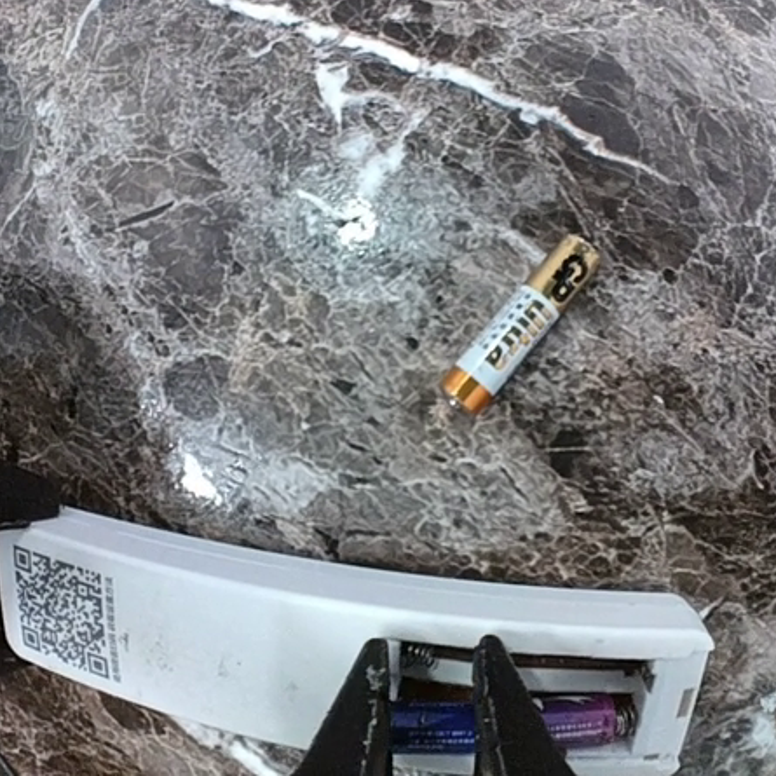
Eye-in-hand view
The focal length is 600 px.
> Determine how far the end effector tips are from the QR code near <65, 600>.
About 3.0 in
